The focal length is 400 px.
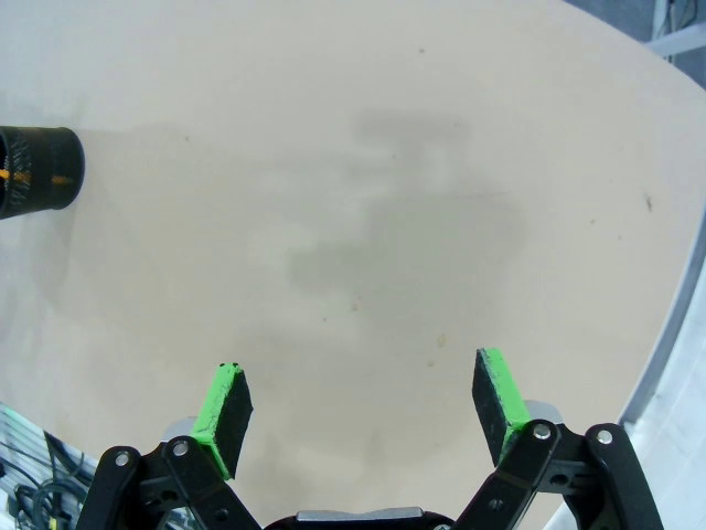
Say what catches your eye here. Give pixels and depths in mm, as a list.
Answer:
- holder (39, 170): 245 mm

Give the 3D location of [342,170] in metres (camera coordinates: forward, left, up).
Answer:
(0.297, 0.009, 0.078)

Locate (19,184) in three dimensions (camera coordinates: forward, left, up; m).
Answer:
(0.224, 0.256, 0.067)

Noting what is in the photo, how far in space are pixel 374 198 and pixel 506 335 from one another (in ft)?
0.525

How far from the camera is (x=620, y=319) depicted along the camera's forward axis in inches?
12.38

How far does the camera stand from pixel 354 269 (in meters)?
0.314

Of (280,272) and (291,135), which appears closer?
(291,135)

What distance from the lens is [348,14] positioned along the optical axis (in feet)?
0.879

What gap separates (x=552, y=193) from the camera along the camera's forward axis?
0.962 ft

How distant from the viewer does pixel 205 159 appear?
11.77 inches

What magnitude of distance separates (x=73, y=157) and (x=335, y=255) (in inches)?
10.11

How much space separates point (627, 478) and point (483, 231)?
0.248m

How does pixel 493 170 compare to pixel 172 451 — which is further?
pixel 493 170

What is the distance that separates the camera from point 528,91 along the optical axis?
0.903ft

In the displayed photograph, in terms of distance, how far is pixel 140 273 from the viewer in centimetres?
32.3

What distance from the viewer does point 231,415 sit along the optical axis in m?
0.115

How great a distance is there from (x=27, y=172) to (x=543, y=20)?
1.422 feet

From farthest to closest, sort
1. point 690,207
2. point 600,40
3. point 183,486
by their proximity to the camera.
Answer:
point 690,207 → point 600,40 → point 183,486
